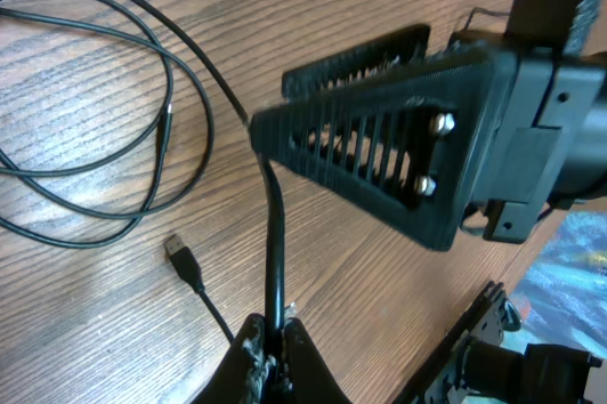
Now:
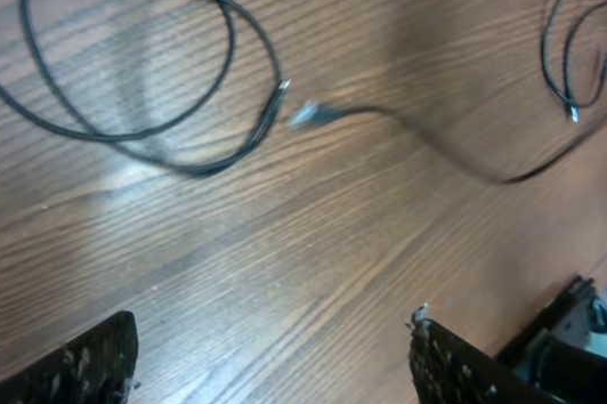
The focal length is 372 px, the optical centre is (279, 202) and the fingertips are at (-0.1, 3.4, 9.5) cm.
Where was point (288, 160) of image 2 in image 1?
[231, 185]
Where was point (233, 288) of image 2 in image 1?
[180, 311]
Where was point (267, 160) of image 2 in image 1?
[211, 186]
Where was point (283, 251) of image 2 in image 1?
[229, 272]
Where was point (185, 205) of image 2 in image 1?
[131, 232]
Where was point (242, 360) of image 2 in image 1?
[191, 383]
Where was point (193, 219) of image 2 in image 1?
[139, 245]
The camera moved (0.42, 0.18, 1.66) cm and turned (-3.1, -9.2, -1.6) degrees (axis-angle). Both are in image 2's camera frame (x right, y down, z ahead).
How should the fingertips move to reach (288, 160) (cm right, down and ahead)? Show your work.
Match in image 1: (231, 185)
Lens distortion: small
With the camera's turn undone = (231, 185) rotated by (3.1, 9.2, 1.6) degrees = (292, 164)
Shift in x = 292 - 288 = 4 px, too small to triangulate
Depth ≈ 30.2 cm
Right of the camera = (x - centre x) × depth / focal length = (288 - 279) × 30.2 / 372 = 0.7 cm
Down from the camera = (y - centre y) × depth / focal length = (160 - 202) × 30.2 / 372 = -3.4 cm
Offset = (right, down, depth) - fingertips = (0.7, -3.4, 30.2) - (-0.1, 3.4, 9.5) = (0.8, -6.8, 20.7) cm
Between the fingers? no
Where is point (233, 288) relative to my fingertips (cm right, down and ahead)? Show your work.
Match in image 1: (180, 311)
Lens distortion: small
With the camera's turn undone = (180, 311) rotated by (3.1, 9.2, 1.6) degrees = (240, 285)
Shift in x = 240 - 233 = 7 px, too small to triangulate
Depth ≈ 28.9 cm
Right of the camera = (x - centre x) × depth / focal length = (233 - 279) × 28.9 / 372 = -3.6 cm
Down from the camera = (y - centre y) × depth / focal length = (288 - 202) × 28.9 / 372 = 6.7 cm
Offset = (right, down, depth) - fingertips = (-3.6, 6.7, 28.9) - (-0.1, 3.4, 9.5) = (-3.5, 3.3, 19.4) cm
Between the fingers? no
